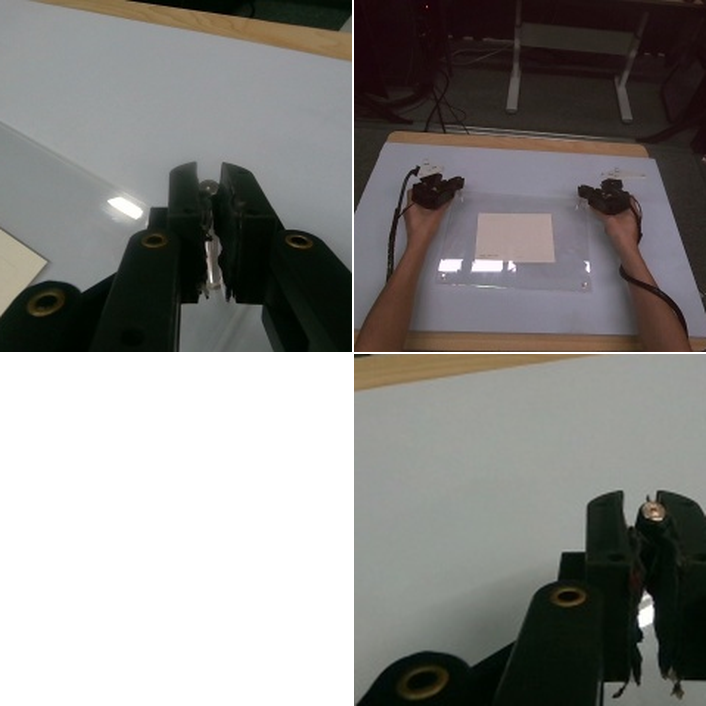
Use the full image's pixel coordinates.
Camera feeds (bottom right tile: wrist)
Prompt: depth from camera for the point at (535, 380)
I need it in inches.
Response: It's 9.7 in away.

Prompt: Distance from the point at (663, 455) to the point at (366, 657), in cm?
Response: roughly 15.4 cm

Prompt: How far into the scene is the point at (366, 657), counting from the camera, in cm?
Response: 13.9 cm.

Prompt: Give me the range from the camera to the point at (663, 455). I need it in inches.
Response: 8.2 in.

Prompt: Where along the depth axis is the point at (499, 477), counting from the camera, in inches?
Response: Maybe 7.6 in.

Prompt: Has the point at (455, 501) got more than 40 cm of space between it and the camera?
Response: No.

